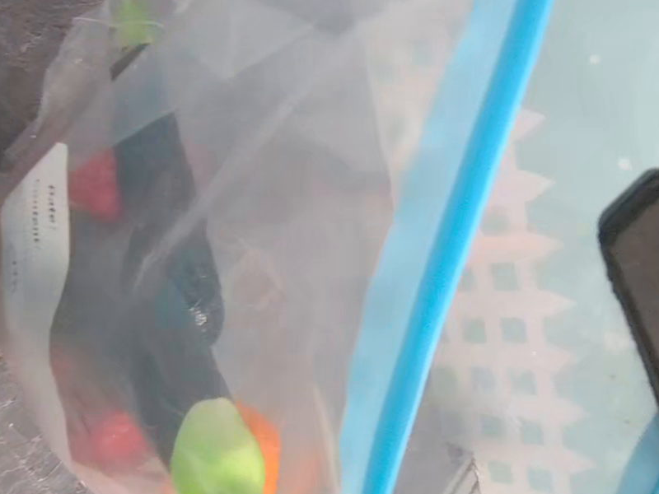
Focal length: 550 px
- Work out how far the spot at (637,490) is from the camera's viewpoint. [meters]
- 0.127 meters
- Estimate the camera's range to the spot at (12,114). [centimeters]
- 31.0 centimeters
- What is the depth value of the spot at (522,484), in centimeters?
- 63.1 centimeters
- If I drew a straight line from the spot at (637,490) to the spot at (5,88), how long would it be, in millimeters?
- 335 millimeters
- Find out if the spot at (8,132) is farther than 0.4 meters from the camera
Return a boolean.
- False
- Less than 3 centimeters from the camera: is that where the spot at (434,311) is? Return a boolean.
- False
